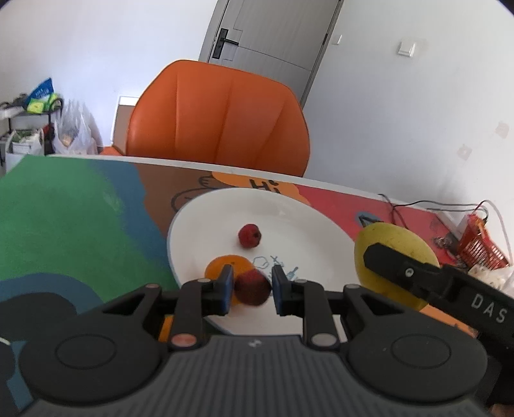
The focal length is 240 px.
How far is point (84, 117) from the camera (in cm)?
126.8
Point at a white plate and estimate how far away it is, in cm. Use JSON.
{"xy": [313, 249], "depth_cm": 26.9}
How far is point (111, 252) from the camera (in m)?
0.197
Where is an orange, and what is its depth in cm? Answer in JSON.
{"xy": [240, 264], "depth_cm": 17.9}
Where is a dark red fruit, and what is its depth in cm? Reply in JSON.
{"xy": [249, 235], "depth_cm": 24.2}
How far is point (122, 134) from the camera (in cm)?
142.3
